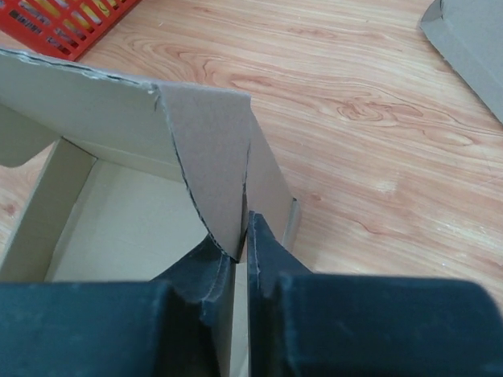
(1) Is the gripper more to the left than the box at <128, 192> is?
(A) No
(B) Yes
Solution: A
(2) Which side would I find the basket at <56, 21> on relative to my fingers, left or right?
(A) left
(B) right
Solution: A
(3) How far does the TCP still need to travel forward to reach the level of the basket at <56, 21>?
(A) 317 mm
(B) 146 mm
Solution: A
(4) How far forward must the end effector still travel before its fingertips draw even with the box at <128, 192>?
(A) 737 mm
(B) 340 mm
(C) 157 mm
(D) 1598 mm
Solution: C
